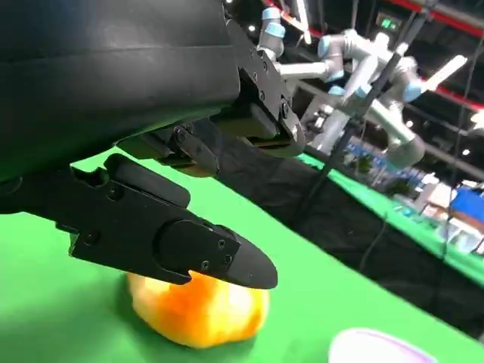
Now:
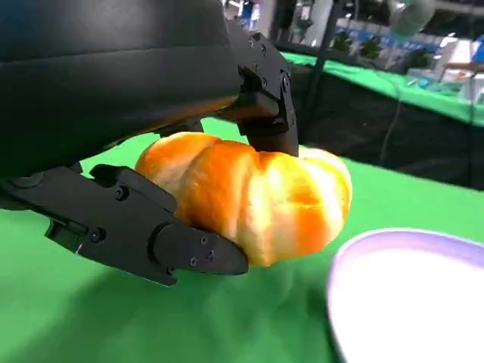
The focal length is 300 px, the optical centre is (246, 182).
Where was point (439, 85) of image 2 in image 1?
[420, 217]
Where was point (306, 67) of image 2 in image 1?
[313, 169]
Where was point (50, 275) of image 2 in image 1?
[112, 290]
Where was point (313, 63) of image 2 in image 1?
[320, 167]
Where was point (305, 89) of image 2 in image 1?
[307, 187]
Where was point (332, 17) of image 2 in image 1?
[346, 134]
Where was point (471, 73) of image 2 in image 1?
[447, 216]
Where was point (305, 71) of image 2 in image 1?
[311, 171]
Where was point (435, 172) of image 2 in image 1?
[404, 295]
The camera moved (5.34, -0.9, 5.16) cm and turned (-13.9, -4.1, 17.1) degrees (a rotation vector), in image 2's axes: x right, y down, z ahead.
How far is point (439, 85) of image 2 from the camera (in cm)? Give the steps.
Same point in image 1: (420, 217)
Lens distortion: small
Corrected for the turn = (420, 217) rotated by (13.9, 4.1, -17.1) degrees = (446, 85)
Disparity in x = 446 - 439 = 7 px, too small to triangulate
Depth by eye ~ 95.6 cm
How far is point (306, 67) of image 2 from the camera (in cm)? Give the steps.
Same point in image 1: (313, 169)
Lens distortion: small
Corrected for the turn = (313, 169) rotated by (13.9, 4.1, -17.1) degrees = (321, 70)
Disparity in x = 321 - 306 = 15 px
Pixels from centre = 321 - 246 = 75 px
Depth = (focal length * move right - pixels from centre * move ahead) / disparity = (300 * 5.34 - 75 * 5.16) / 15 = (1602 - 387) / 15 = 1215 / 15 = 81.0 cm
